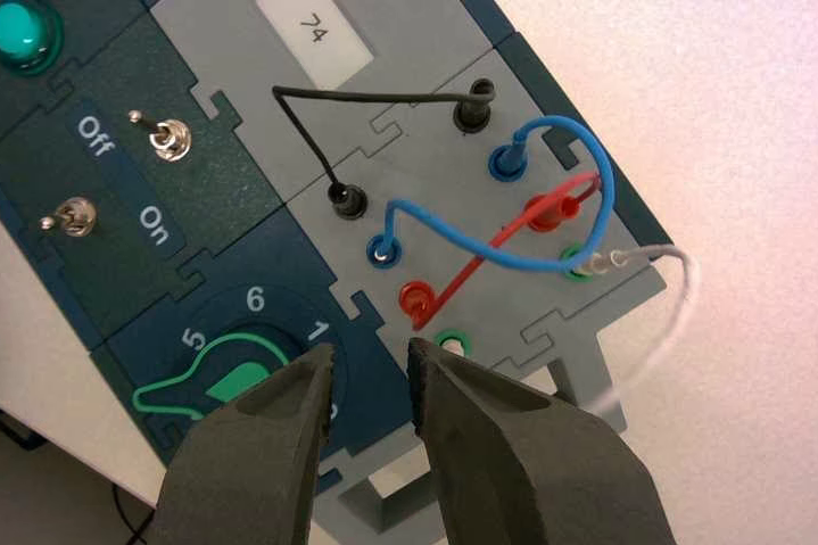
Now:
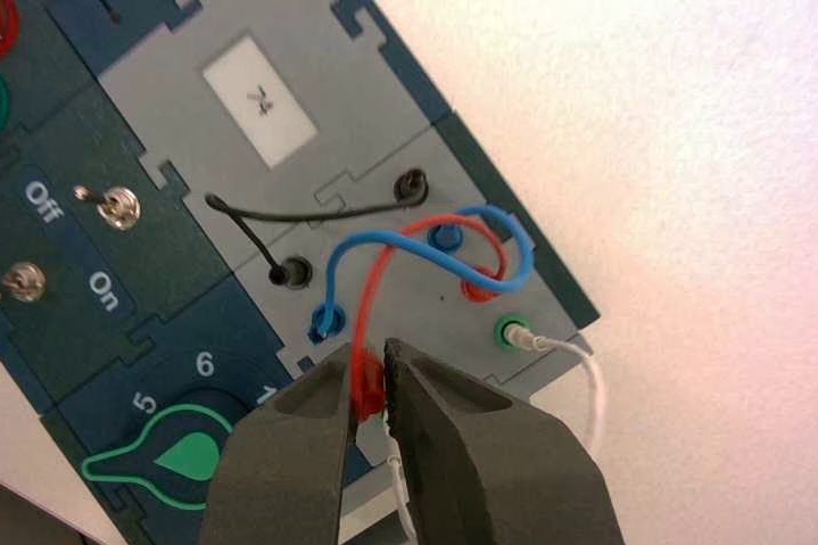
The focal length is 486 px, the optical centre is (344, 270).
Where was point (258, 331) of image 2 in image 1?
[311, 265]
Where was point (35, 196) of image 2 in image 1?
[87, 130]
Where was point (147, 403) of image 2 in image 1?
[196, 339]
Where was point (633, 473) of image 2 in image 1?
[697, 437]
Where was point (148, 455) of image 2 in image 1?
[199, 386]
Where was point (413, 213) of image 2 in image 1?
[474, 138]
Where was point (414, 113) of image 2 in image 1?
[475, 35]
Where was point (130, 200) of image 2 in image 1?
[181, 132]
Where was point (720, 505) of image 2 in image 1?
[797, 474]
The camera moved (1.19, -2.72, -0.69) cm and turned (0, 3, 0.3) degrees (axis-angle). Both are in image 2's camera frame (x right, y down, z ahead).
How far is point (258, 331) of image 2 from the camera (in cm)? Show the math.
Same point in image 1: (311, 265)
Lens distortion: small
Without the rotation = (311, 265) rotated by (0, -3, -0.3) degrees = (285, 265)
Parallax in y = 265 - 331 = -66 px
Pixels from centre = 265 - 270 = -5 px
Depth = (focal length * move down - pixels from centre * move ahead) / parallax = (486 * (-2.72) - (-5) * (-0.69)) / (-66) = (-1321.92 - 3.45) / (-66) = -1325.37 / (-66) = 20.1 cm
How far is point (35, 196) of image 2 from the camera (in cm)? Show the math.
Same point in image 1: (87, 130)
Lens distortion: small
Without the rotation = (87, 130) rotated by (0, -3, -0.3) degrees = (53, 127)
Parallax in y = 127 - 196 = -69 px
Pixels from centre = 127 - 270 = -143 px
Depth = (focal length * move down - pixels from centre * move ahead) / parallax = (486 * (-2.72) - (-143) * (-0.69)) / (-69) = (-1321.92 - 98.67) / (-69) = -1420.59 / (-69) = 20.6 cm
